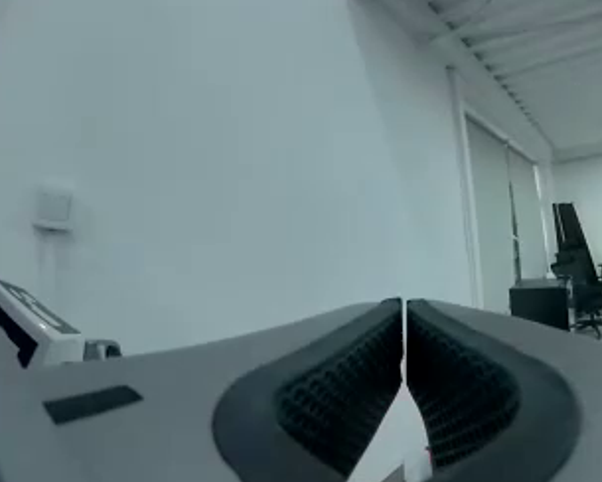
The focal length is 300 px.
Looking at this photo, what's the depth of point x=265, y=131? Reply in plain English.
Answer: In this image, the depth of point x=265, y=131 is roughly 88.5 centimeters.
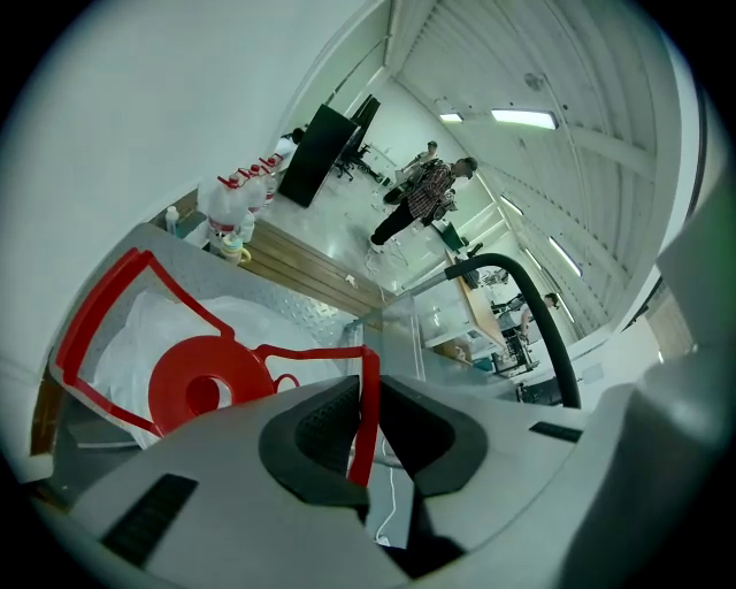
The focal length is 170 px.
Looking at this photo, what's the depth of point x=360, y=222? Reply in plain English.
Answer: In this image, the depth of point x=360, y=222 is roughly 248.8 centimeters.
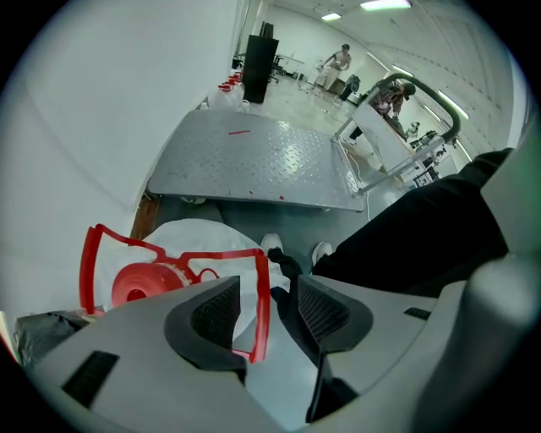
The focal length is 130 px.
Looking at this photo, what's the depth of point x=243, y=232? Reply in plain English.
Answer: In this image, the depth of point x=243, y=232 is roughly 60.2 centimeters.
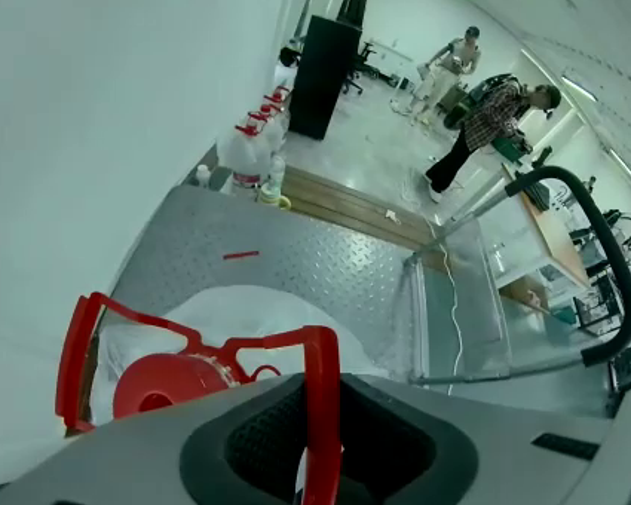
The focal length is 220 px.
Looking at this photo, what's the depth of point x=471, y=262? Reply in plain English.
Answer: In this image, the depth of point x=471, y=262 is roughly 58.9 centimeters.
